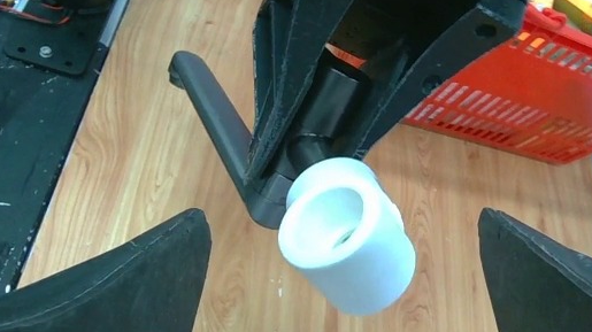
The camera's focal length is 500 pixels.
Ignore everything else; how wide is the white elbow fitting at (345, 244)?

0.035 m

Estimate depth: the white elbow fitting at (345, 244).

0.145 m

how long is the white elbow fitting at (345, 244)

0.055 m

